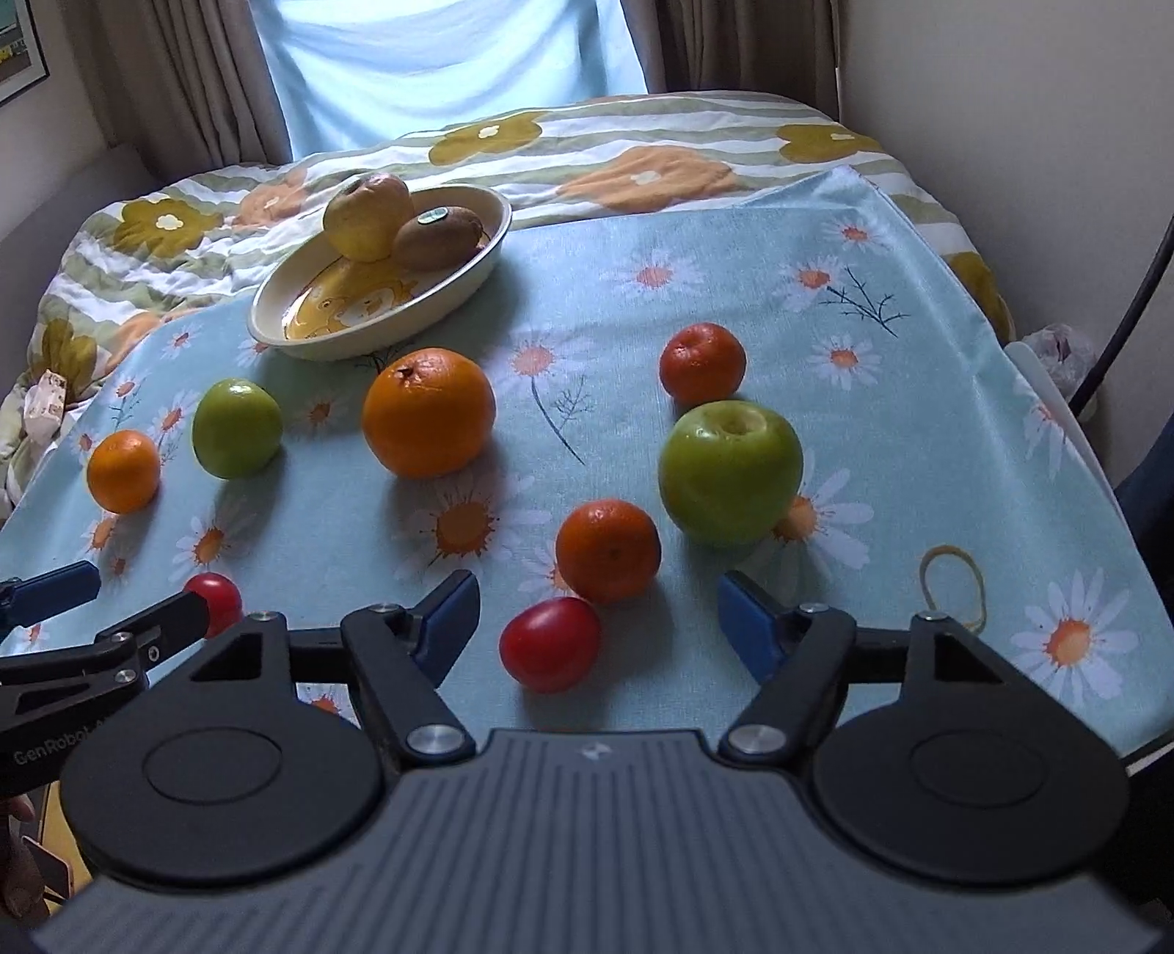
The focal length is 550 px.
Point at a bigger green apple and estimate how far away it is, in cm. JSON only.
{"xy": [731, 459], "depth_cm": 17.3}
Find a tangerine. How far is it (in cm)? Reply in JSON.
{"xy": [430, 412], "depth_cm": 21.6}
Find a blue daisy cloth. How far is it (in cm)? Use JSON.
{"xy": [943, 488], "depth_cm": 19.9}
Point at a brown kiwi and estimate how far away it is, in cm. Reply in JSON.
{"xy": [438, 240], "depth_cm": 33.2}
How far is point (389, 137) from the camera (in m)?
1.42
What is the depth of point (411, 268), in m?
0.35
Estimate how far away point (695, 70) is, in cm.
120.9
